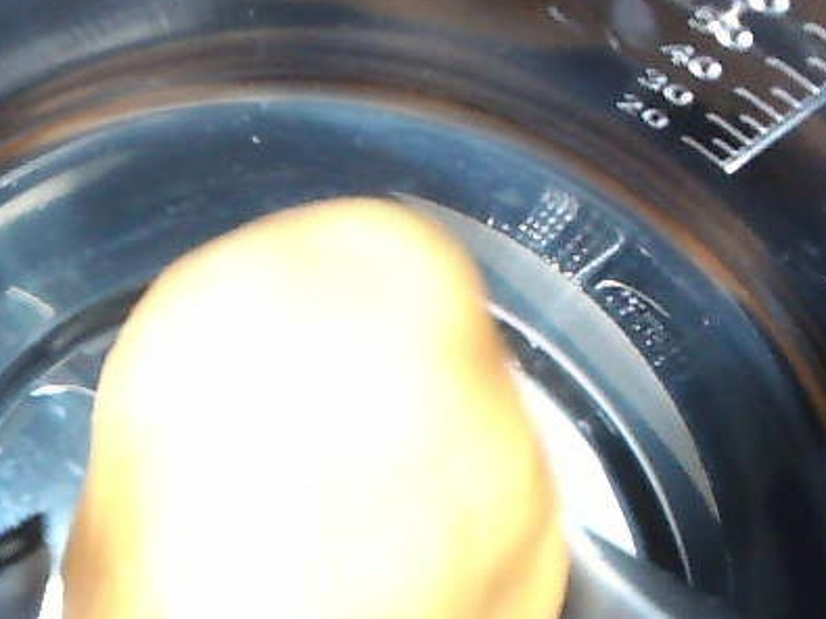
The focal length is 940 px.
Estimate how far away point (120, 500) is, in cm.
9.6
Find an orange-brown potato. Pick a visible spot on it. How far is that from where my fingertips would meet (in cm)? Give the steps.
Where the fingertips would meet: at (302, 536), depth ≈ 13.4 cm
Orange-brown potato: at (300, 465), depth ≈ 9.2 cm
Ahead = object depth - fingertip depth = 9.2 - 13.4 = -4.2 cm
Right of the fingertips ≈ 0.0 cm
Down from the fingertips ≈ -1.5 cm
Distance = √(ahead² + right² + down²) = √((-4.2)² + 0.0² + (-1.5)²) = 4.5 cm
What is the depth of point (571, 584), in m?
0.115
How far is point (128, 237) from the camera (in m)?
0.152
